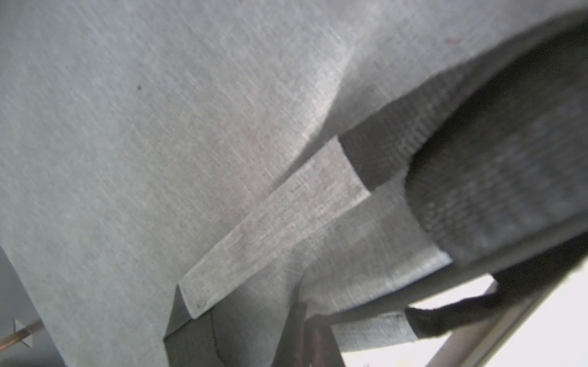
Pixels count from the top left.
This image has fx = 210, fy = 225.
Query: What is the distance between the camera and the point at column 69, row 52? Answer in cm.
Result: Depth: 9.3 cm.
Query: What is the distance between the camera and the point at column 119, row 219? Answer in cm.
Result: Depth: 10.7 cm.
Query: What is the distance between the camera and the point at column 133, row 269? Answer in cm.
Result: Depth: 11.0 cm.
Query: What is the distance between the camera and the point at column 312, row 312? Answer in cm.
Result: Depth: 9.6 cm.
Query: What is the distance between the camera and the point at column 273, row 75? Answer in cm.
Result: Depth: 7.6 cm.
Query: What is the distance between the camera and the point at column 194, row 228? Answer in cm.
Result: Depth: 9.8 cm.
